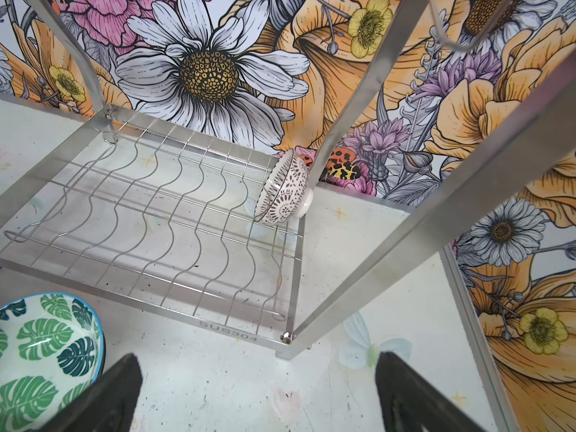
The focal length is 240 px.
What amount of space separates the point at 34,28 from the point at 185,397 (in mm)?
588

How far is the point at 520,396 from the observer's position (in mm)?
405

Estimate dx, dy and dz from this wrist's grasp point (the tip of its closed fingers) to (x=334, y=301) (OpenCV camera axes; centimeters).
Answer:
(4.6, 0.4, 9.1)

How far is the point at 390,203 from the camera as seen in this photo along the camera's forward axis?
588 millimetres

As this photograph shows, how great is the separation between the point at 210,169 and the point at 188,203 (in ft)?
0.293

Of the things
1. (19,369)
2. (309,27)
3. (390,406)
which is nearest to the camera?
(390,406)

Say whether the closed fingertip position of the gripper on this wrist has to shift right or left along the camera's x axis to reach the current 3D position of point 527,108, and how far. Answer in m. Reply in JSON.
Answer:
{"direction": "right", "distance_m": 0.088}

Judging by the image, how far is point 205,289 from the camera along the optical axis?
1.044 feet

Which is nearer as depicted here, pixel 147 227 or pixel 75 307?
pixel 75 307

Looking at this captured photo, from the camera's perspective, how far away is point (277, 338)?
0.314m

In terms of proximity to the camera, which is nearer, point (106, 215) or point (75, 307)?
point (75, 307)

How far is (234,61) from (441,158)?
16.49 inches

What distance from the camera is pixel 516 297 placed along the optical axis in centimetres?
45.4

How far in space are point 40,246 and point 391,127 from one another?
58.0cm

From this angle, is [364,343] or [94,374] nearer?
[94,374]

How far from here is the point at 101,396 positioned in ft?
0.210

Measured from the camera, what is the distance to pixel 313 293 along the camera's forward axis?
14.50 inches

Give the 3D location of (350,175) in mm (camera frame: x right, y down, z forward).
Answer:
(132, -81, 553)

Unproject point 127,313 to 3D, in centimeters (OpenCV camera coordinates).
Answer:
(-20.1, 11.4, 27.4)

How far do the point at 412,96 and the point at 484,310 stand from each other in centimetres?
39.0

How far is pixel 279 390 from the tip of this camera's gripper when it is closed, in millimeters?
236

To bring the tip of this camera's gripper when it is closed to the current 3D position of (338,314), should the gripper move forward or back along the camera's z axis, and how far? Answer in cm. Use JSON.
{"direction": "forward", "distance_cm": 10.3}

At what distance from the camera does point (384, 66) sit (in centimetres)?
25.6

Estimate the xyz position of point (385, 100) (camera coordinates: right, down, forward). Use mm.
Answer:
(158, -179, 438)

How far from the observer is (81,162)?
0.383m

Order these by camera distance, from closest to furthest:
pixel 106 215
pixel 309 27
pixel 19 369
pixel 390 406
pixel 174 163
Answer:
pixel 390 406 < pixel 19 369 < pixel 106 215 < pixel 309 27 < pixel 174 163

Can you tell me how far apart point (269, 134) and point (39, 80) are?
460 mm
